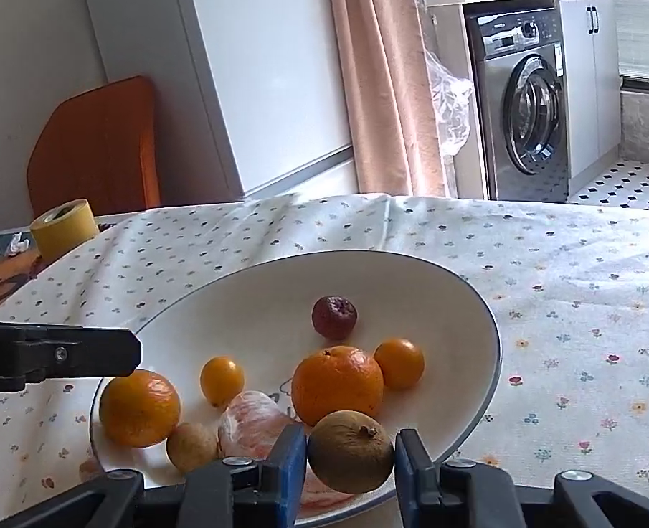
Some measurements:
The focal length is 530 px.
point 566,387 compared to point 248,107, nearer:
point 566,387
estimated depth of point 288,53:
1086 mm
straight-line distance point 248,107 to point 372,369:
911 mm
